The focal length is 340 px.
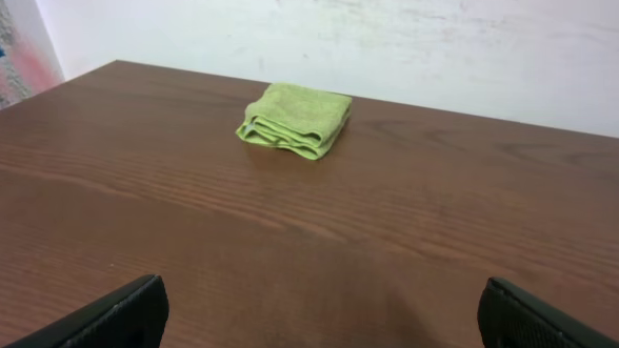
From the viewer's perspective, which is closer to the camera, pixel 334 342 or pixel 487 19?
pixel 334 342

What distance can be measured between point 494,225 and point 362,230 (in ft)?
0.47

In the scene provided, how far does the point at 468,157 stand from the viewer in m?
0.47

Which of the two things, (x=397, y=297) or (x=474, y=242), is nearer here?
(x=397, y=297)

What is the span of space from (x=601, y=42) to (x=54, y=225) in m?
0.75

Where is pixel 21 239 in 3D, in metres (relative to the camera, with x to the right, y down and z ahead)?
(-0.258, 0.059, 0.313)

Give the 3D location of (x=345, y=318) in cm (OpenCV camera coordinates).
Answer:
(2.8, 11.2, 26.3)

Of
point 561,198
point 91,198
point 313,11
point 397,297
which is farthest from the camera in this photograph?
point 313,11

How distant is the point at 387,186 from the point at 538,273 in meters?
0.17

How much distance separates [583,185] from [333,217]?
0.34 metres

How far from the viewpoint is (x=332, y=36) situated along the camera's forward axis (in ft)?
1.98

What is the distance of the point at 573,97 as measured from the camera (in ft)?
1.80

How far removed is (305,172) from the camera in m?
0.42

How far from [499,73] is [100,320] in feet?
2.10

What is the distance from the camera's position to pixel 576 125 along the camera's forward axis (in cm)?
56.7

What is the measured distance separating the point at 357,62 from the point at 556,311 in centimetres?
59.4

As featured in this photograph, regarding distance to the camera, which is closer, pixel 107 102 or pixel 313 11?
pixel 107 102

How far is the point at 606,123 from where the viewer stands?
554 millimetres

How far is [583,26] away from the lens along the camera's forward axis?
0.50 metres

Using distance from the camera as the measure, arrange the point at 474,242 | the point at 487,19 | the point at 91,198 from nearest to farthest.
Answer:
the point at 474,242, the point at 91,198, the point at 487,19

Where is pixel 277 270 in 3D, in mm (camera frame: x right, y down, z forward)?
(-27, 84, 296)

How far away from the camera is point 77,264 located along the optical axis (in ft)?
0.96

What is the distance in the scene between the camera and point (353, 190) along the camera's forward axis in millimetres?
392
